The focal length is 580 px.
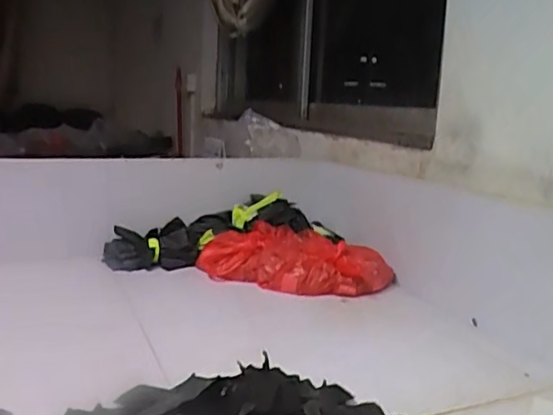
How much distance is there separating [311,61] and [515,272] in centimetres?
109.6

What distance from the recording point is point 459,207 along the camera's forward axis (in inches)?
46.12

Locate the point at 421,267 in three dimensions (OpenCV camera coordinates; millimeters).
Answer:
(313, 128, 1246)

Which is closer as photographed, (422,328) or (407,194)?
(422,328)

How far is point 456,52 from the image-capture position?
1.169m

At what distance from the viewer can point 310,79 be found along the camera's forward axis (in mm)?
1934

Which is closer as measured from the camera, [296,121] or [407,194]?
[407,194]

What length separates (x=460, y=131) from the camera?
1.160 meters

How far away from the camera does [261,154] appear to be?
5.465 ft

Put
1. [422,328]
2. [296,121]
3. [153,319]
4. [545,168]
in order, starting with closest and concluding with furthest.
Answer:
[545,168], [422,328], [153,319], [296,121]

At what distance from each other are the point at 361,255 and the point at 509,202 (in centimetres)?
36.1

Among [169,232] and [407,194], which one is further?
[169,232]

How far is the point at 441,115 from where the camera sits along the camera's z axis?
121.3 centimetres

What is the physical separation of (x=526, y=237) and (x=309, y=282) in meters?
0.441

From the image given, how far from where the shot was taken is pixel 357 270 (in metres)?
1.226

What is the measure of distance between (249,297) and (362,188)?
424 mm

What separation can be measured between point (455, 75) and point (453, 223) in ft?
0.985

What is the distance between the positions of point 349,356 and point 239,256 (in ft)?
1.070

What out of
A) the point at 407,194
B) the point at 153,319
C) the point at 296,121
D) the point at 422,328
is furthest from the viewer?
the point at 296,121

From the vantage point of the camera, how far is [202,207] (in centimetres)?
184.2

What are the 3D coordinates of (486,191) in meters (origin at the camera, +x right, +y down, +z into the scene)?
(0.407, -0.031, 1.121)

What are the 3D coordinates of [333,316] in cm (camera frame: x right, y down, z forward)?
(12.0, 23.0, 122.3)

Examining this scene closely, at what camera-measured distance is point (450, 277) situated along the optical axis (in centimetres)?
115.0
